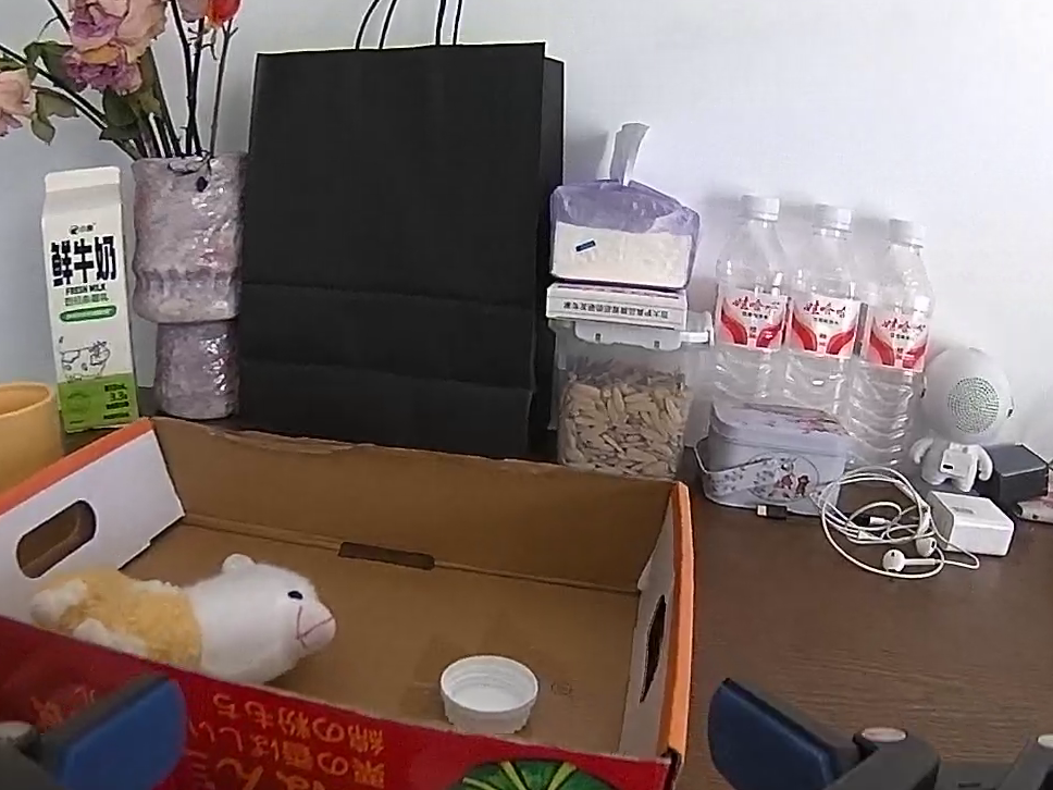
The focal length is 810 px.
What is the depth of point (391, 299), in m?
0.623
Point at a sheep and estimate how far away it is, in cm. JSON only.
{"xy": [196, 620], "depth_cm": 31.2}
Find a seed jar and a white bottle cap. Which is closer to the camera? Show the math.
Seed jar: at (620, 403), depth ~ 58.9 cm
White bottle cap: at (487, 691), depth ~ 33.5 cm
Comparison: 33.5 < 58.9
Closer to the camera: white bottle cap
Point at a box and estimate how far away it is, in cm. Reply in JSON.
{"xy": [337, 777], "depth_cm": 25.1}
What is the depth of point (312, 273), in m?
0.637
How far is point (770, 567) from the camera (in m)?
0.483
